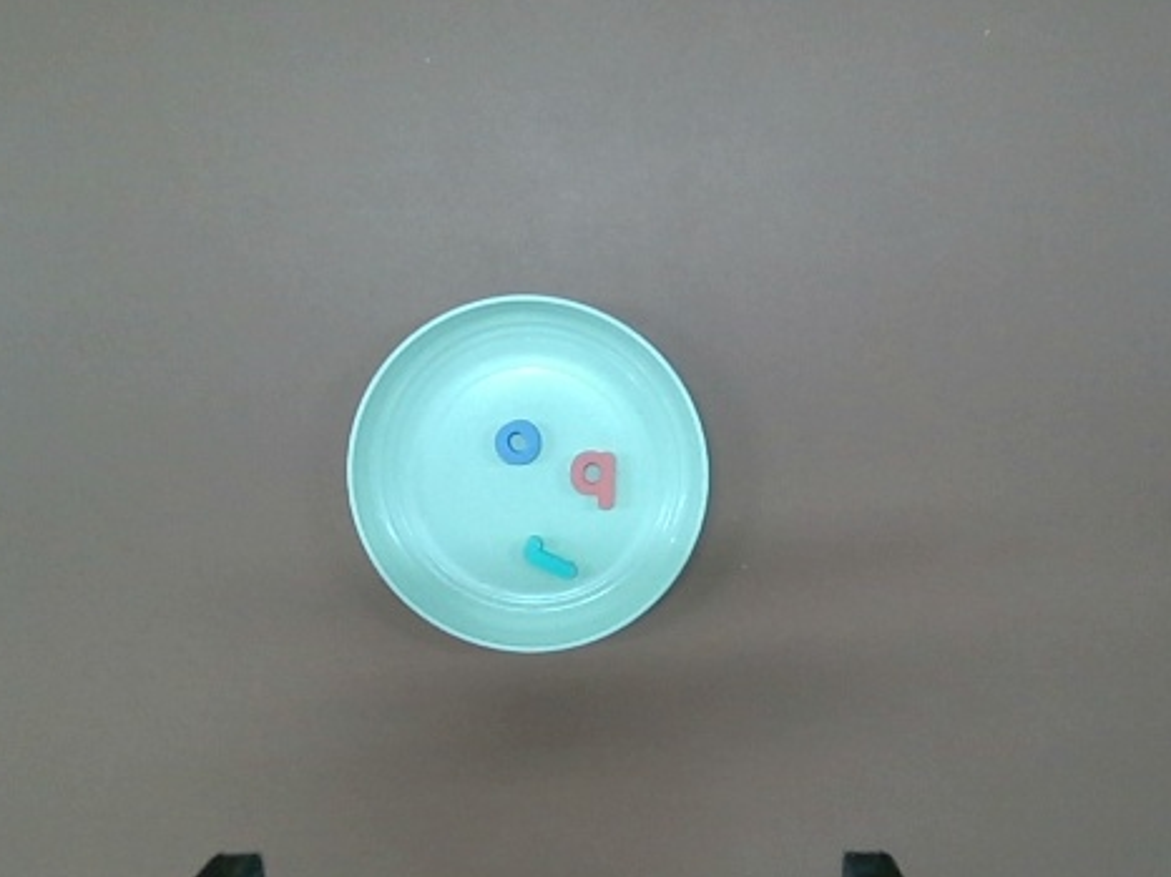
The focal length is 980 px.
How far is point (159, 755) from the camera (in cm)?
58.4
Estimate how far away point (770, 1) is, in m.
0.516
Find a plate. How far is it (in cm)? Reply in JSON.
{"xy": [528, 471], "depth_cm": 55.1}
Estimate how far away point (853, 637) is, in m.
0.575
